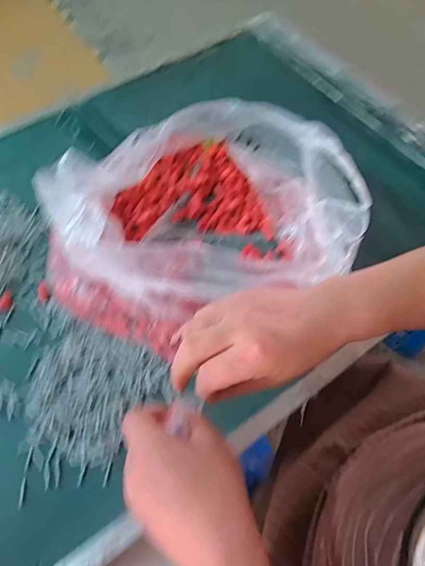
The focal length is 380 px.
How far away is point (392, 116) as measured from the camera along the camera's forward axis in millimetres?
618

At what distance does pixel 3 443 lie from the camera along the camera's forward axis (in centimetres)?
39.7

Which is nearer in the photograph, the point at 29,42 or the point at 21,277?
the point at 21,277

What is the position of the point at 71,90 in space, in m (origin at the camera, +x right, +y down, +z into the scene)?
(-0.632, -0.865, 1.702)

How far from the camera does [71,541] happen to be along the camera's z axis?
364 millimetres

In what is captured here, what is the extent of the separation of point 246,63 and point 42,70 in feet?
4.288

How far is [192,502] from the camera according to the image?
24.8 cm

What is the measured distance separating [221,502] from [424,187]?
51.9cm

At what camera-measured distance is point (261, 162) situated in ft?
1.769

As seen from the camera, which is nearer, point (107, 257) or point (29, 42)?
point (107, 257)

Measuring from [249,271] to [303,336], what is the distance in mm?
96

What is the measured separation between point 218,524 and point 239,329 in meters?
0.128

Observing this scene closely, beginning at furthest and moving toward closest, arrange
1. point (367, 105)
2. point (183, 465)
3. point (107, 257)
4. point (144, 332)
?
1. point (367, 105)
2. point (144, 332)
3. point (107, 257)
4. point (183, 465)

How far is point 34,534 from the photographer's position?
1.193 feet

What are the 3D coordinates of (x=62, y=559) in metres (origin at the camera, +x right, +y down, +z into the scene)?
(-0.141, 0.261, 0.357)

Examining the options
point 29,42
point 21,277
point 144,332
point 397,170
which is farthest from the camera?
point 29,42

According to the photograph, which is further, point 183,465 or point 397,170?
point 397,170

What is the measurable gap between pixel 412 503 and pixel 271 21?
799 millimetres

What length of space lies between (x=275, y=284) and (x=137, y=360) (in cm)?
18.3

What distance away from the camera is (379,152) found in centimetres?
58.6

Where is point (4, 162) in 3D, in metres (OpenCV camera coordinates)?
(-0.317, -0.183, 0.577)

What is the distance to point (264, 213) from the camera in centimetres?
51.5

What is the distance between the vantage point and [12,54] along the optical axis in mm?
1564
